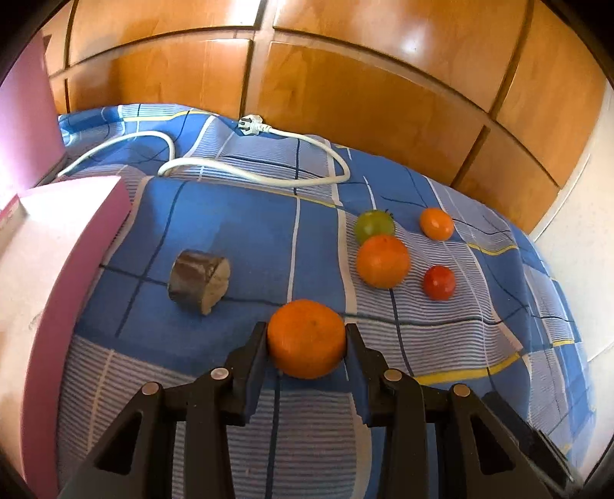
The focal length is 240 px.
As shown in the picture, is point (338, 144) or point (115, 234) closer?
point (115, 234)

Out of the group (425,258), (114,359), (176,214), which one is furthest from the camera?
(425,258)

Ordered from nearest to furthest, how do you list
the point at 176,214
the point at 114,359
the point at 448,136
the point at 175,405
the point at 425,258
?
1. the point at 175,405
2. the point at 114,359
3. the point at 176,214
4. the point at 425,258
5. the point at 448,136

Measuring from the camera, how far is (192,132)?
24.1cm

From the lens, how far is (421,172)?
0.35 m

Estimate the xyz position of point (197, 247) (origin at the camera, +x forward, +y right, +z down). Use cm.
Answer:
(14.4, -7.1, -1.3)

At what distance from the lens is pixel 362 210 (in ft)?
0.71

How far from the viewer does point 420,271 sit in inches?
7.39

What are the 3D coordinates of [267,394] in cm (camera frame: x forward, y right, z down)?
(10.3, -1.9, 6.3)

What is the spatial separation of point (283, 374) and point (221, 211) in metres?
0.12

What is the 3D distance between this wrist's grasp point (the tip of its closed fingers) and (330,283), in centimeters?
3.9

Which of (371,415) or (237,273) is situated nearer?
(371,415)

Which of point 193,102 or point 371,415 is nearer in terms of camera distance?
point 371,415

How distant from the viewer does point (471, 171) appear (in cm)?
33.7

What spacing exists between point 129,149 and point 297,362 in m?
0.30

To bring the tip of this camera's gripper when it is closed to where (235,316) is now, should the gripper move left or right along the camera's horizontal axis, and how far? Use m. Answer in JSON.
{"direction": "left", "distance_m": 0.039}

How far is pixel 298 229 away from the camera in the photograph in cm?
17.6

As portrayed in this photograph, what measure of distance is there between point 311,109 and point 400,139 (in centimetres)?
14.7

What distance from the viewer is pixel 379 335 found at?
0.14 m

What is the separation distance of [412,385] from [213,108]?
0.38 m

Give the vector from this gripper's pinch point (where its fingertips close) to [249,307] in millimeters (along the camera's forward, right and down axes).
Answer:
(1, -32, -12)

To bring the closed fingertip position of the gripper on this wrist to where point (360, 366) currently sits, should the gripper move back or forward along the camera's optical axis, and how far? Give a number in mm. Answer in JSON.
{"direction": "back", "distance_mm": 47}

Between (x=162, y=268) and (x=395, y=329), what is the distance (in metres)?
0.16

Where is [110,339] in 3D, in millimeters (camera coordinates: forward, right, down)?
(92, -108, 40)

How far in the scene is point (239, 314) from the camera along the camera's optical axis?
127mm

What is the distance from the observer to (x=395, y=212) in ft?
0.77

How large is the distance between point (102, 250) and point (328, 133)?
0.32m
